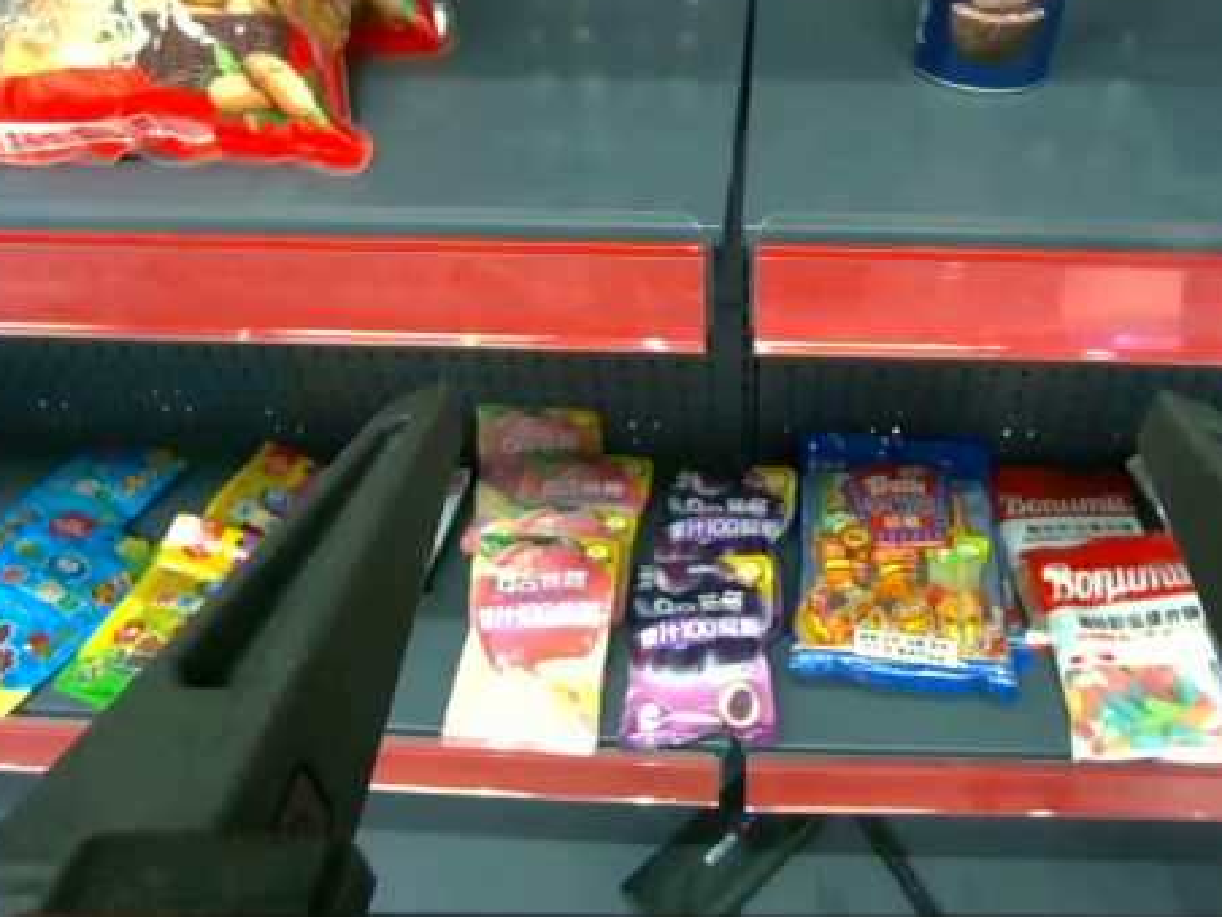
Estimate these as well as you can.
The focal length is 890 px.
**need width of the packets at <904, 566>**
151 millimeters

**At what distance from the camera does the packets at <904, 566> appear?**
672 millimeters

